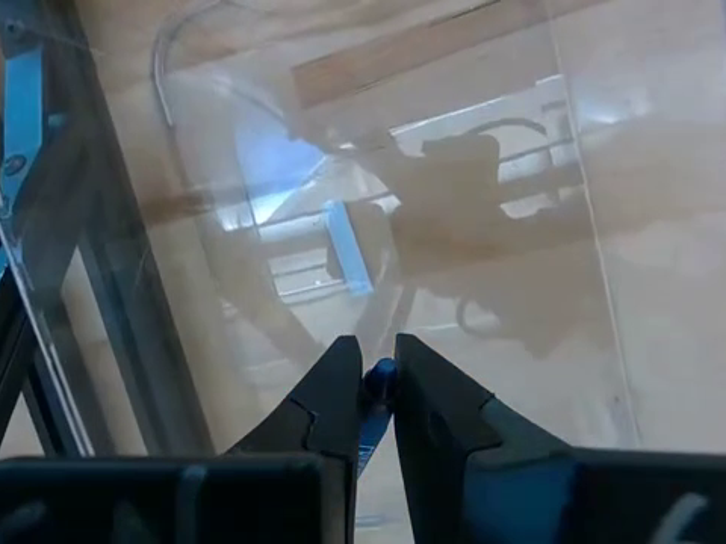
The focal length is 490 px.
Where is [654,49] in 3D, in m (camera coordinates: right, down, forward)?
(0.096, -0.074, 0.168)

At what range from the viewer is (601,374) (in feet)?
0.631

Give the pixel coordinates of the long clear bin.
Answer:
[573,182]

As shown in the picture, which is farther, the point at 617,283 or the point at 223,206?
the point at 223,206

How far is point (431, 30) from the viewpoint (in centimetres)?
17.8

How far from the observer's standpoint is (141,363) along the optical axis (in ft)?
0.670

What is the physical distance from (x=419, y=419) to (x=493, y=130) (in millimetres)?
130

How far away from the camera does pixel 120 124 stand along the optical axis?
20.8 cm

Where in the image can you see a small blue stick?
(375, 392)

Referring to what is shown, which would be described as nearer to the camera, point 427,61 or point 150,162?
point 427,61

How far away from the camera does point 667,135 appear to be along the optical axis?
0.172 meters

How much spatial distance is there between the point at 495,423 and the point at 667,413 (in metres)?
0.160

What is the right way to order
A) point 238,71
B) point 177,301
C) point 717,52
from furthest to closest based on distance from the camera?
point 177,301, point 238,71, point 717,52

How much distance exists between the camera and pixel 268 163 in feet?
0.654

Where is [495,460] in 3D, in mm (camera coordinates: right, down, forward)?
(16, 23, 59)

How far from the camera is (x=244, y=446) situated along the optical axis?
0.060 meters

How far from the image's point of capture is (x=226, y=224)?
0.683 feet

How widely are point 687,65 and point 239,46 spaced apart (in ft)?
0.523

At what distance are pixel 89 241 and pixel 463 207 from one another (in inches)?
5.91
